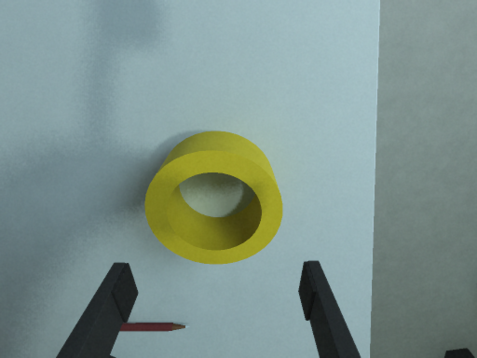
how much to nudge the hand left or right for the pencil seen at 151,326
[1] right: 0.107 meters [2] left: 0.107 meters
2

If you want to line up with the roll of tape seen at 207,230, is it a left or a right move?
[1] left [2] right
1

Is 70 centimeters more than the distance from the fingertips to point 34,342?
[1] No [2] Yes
2

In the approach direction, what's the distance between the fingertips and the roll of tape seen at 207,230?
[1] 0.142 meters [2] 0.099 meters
2

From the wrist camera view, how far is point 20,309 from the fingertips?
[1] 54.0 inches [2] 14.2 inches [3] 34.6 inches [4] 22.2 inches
2

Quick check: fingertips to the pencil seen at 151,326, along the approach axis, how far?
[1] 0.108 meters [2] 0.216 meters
1

